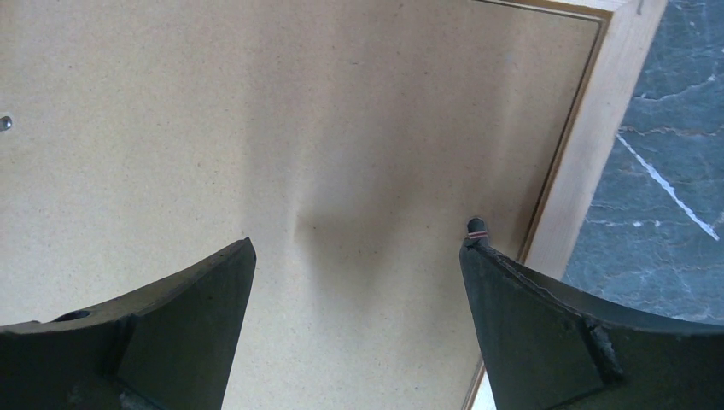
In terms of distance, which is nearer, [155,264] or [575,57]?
[575,57]

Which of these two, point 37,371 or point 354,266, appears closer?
point 37,371

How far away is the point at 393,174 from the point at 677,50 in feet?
0.39

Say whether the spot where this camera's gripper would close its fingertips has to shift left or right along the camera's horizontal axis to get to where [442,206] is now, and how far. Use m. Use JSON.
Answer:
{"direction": "right", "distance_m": 0.037}

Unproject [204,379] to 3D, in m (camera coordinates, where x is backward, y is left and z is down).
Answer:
(-0.103, 0.044, 0.049)

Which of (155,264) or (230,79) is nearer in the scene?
(230,79)

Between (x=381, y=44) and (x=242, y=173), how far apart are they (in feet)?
0.29

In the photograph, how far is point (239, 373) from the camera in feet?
0.65

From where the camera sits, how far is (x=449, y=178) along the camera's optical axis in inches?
6.24

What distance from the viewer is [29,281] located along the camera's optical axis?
22.8 centimetres

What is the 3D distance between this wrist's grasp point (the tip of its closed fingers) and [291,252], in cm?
4.4

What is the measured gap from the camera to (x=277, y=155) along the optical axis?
176 millimetres

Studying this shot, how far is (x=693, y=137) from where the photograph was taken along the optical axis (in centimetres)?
14.3

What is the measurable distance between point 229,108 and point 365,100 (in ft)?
0.23

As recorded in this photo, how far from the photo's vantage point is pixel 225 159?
183 millimetres

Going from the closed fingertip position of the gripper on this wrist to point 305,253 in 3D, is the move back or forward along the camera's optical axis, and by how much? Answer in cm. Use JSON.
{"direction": "forward", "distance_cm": 2.9}

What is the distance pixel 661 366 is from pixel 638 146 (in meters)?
0.13

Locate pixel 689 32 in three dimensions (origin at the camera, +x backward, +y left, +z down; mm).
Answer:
(-140, -126, -66)

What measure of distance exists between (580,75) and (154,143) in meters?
0.20

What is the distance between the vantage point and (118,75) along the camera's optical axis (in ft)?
0.64

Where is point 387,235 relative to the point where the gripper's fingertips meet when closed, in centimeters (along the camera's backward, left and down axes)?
(-1.8, -1.4, -0.4)

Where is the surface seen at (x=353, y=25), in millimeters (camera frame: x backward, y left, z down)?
(-161, 3, -79)

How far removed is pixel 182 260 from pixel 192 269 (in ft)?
0.33

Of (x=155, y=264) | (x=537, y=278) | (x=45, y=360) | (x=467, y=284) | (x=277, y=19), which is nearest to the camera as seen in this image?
(x=45, y=360)

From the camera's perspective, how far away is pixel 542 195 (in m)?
0.15

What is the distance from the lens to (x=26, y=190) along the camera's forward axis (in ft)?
0.72

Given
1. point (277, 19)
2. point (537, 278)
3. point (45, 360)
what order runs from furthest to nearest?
point (277, 19) > point (537, 278) > point (45, 360)
